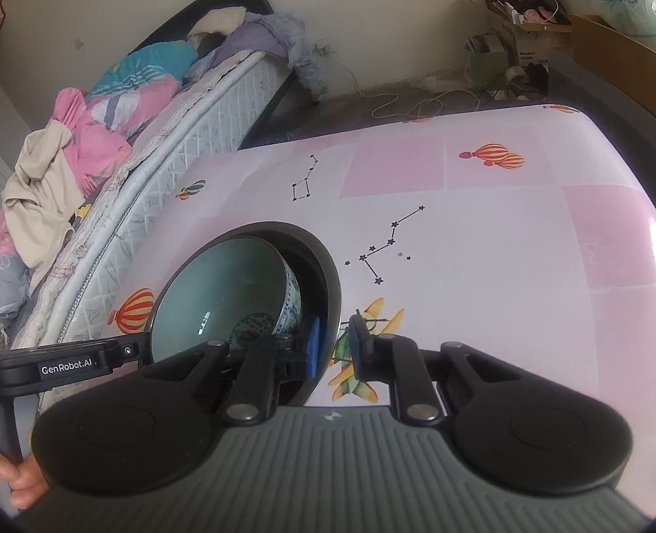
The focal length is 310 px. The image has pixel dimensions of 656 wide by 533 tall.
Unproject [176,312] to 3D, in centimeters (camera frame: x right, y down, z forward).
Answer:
(-11.7, 4.7, 20.7)

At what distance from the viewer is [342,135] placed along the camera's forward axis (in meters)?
0.368

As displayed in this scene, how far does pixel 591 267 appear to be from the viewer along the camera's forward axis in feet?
0.496

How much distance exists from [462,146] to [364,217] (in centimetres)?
12.4

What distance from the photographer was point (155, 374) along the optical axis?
67 mm

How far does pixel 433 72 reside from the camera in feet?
4.399

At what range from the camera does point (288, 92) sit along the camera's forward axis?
61.83 inches

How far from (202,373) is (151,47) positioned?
1.605 m

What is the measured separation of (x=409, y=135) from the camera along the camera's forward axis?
31.4 cm

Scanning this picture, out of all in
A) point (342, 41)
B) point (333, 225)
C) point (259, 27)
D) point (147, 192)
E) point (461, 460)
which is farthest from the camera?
point (342, 41)

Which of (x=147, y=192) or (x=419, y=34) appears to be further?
(x=419, y=34)

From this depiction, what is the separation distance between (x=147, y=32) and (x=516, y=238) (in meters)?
2.174

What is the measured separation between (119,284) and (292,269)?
1.954 feet

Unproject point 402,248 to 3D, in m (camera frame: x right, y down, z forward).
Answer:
(0.053, -0.002, 0.226)

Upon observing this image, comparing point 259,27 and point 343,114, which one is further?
point 343,114

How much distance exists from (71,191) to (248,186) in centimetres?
66.2

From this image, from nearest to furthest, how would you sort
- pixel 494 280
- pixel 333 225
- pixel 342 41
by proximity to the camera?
pixel 494 280, pixel 333 225, pixel 342 41

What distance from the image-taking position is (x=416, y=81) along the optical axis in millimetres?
1355

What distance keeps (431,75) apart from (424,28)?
0.850 feet

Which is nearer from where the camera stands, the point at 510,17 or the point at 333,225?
the point at 333,225

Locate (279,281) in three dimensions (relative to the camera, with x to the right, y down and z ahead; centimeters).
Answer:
(-3.4, 2.0, 19.7)

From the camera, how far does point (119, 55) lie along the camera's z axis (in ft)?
4.617

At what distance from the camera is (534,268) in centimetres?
17.2
